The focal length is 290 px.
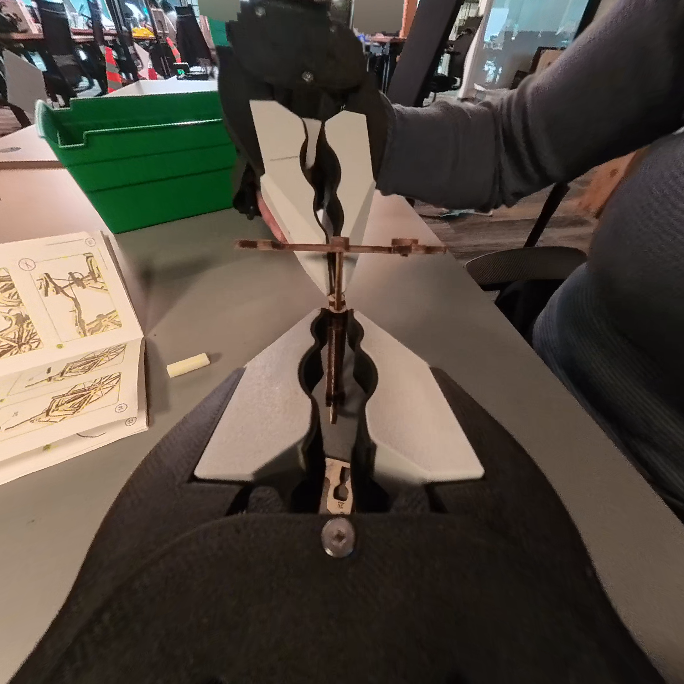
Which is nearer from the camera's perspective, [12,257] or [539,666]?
[539,666]

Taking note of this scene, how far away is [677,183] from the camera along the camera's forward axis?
7.09 inches

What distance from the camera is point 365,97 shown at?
0.535ft

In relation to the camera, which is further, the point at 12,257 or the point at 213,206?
the point at 213,206

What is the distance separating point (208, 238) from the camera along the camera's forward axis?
13.79 inches

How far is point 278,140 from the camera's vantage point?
14.4cm

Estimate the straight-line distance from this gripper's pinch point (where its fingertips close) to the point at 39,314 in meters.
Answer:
0.229

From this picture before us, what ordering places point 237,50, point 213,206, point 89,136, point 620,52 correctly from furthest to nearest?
point 213,206
point 89,136
point 620,52
point 237,50

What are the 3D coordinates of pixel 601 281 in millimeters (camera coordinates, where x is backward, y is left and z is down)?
(-241, -218, -51)

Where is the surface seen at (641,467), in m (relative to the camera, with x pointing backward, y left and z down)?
(-0.223, -0.233, 0.098)

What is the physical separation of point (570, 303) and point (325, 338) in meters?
0.282

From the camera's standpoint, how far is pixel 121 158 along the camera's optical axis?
30.2 centimetres

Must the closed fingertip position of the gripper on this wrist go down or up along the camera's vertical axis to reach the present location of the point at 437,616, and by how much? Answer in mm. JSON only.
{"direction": "down", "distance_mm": 55}

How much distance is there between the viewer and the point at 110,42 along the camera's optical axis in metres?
3.720

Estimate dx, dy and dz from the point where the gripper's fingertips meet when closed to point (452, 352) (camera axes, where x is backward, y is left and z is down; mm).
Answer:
(-82, -90, 24)

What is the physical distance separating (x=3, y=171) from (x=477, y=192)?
2.447ft

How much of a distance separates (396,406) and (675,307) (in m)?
0.229

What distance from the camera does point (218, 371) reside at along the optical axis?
215mm

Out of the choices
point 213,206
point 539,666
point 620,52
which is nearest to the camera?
point 539,666

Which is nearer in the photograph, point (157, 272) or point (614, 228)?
point (614, 228)

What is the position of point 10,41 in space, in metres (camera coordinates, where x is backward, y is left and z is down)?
(-2.615, 3.024, -2.739)

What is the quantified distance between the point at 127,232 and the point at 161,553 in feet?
1.374

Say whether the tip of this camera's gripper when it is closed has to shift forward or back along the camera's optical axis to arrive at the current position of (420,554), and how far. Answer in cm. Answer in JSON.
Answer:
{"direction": "back", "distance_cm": 10.4}

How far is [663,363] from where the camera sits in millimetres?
203

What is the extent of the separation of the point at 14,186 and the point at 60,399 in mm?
500

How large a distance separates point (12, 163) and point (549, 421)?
84.7cm

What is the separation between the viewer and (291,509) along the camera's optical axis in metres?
0.153
